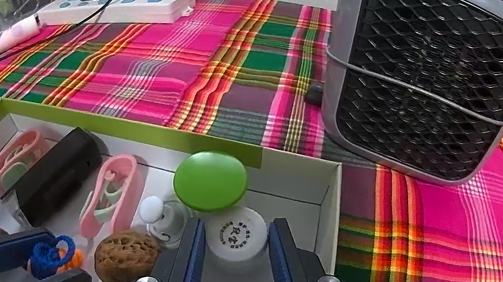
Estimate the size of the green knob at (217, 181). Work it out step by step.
Real size ≈ 3.2 cm
Endpoints: (173, 181), (247, 181)
Size in pixels = 247 - 173 = 74 px
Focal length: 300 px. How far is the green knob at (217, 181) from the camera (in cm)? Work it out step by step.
Distance = focal length * real size / size in pixels = 300 * 3.2 / 74 = 13.0 cm
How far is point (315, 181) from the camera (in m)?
0.141
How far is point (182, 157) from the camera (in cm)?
15.5
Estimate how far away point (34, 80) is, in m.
0.253
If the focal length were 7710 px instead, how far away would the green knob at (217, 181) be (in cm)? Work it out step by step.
Distance = focal length * real size / size in pixels = 7710 * 3.2 / 74 = 333.4 cm
